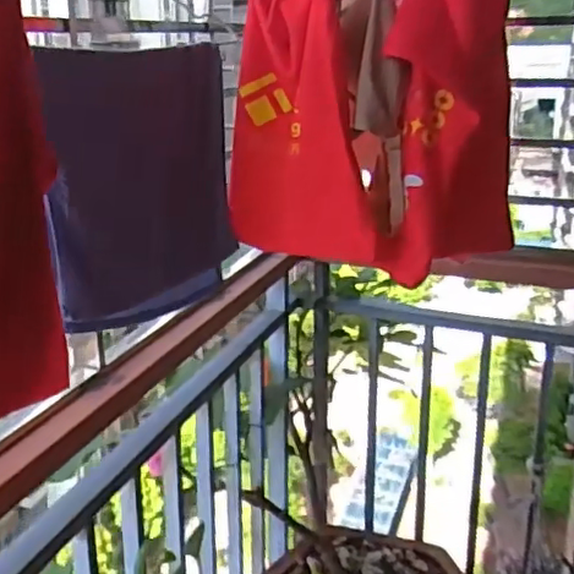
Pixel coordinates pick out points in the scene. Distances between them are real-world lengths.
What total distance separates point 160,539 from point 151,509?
53 millimetres

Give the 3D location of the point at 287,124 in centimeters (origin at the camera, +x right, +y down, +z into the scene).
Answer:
(0.0, -20.2, 84.8)

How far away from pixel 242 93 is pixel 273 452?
0.898 m

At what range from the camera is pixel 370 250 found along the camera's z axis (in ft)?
2.637

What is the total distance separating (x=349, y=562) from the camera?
5.031ft

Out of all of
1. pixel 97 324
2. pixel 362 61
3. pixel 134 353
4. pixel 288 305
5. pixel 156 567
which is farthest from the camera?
pixel 288 305

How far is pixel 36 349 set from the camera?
653mm

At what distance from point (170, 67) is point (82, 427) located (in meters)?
0.456

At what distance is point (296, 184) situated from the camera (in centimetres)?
85.2

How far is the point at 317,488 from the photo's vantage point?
63.61 inches

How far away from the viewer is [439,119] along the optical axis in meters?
0.792

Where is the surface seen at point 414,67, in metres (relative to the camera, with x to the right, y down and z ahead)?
(0.144, -0.248, 0.780)

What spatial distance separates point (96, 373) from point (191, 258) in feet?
0.690

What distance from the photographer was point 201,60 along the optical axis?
33.17 inches

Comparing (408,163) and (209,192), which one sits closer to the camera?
(408,163)

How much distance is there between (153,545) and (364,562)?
0.568 metres

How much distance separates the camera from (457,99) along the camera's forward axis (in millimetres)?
791

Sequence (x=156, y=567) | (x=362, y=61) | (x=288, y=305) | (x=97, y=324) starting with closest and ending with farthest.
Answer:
1. (x=362, y=61)
2. (x=97, y=324)
3. (x=156, y=567)
4. (x=288, y=305)

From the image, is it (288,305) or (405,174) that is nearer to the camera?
(405,174)

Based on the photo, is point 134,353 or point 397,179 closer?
point 397,179

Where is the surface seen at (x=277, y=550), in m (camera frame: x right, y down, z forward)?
(-0.025, 0.589, 1.625)

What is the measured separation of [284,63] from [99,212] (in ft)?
0.986

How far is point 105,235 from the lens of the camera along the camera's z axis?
34.45 inches
